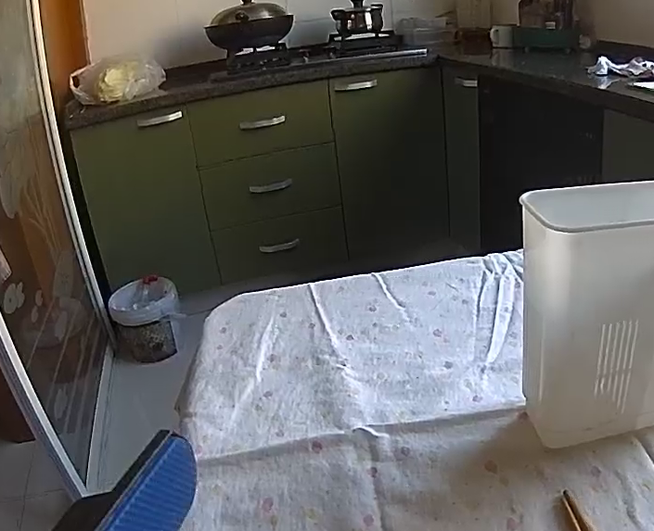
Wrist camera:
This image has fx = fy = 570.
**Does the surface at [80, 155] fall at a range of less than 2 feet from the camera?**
no

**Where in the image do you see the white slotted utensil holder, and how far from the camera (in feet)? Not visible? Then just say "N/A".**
[637, 308], 0.9 feet

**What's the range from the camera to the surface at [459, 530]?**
1.0 feet

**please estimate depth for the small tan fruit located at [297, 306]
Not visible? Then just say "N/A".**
N/A

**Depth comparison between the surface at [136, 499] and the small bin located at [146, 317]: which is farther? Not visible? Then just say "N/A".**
the small bin located at [146, 317]

